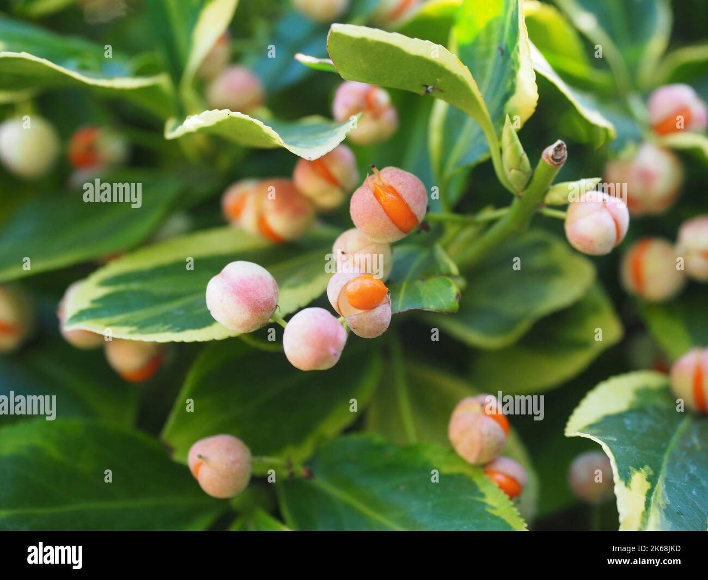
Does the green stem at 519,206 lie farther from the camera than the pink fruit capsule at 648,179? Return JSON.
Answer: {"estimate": false}
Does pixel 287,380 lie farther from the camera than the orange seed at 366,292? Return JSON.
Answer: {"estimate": true}
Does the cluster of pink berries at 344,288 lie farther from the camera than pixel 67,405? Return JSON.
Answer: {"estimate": false}
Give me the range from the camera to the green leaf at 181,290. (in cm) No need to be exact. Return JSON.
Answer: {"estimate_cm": 14}
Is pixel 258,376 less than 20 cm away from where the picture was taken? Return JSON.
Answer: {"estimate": true}
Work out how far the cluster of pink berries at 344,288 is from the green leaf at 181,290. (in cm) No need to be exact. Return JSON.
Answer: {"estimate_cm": 3}
